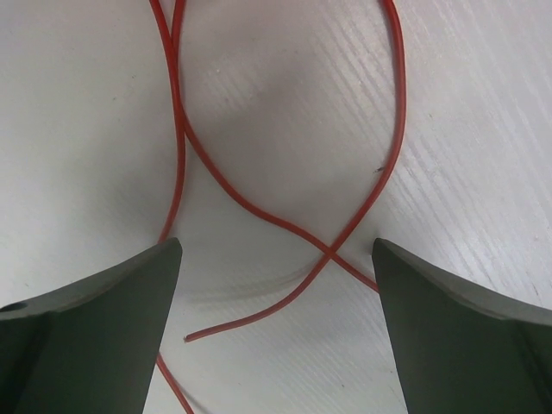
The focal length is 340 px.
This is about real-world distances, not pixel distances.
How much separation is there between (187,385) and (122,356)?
11.1cm

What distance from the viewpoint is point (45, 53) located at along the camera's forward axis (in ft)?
0.438

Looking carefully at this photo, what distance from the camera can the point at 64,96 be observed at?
0.456 feet

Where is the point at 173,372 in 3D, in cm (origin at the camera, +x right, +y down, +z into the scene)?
(-5.8, 9.1, 18.9)

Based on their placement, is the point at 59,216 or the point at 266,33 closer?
the point at 266,33

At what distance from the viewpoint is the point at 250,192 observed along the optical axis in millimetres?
149

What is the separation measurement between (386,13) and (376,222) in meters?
0.082

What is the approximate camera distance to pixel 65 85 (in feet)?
0.451

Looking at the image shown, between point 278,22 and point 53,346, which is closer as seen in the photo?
point 53,346

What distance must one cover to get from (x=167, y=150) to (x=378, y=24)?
97 millimetres

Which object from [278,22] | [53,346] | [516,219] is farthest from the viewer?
[516,219]

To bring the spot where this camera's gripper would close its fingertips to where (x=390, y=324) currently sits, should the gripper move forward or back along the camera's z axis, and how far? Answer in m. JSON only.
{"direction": "back", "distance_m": 0.021}

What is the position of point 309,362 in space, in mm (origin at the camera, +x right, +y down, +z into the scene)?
(17, 81, 180)

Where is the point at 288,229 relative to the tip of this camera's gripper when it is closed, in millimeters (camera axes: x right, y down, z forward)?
(7, -9, 3)

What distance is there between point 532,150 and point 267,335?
0.479 feet

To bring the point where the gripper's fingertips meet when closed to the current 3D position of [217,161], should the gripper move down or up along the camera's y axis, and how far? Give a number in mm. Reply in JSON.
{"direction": "up", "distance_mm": 39}

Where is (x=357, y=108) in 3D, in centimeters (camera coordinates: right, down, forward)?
(3.2, -4.1, 13.4)

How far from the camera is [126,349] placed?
9.9 cm

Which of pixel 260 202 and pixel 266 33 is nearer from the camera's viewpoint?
pixel 266 33

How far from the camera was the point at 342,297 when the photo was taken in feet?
0.539

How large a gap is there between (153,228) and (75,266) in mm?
48

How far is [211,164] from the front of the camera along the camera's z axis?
0.144 meters

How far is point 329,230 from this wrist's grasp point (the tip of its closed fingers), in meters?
0.027

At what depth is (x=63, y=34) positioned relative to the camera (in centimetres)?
13.1

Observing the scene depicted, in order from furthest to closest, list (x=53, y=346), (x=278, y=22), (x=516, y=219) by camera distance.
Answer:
(x=516, y=219), (x=278, y=22), (x=53, y=346)

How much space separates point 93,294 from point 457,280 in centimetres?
10.0

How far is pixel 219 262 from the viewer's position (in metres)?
0.162
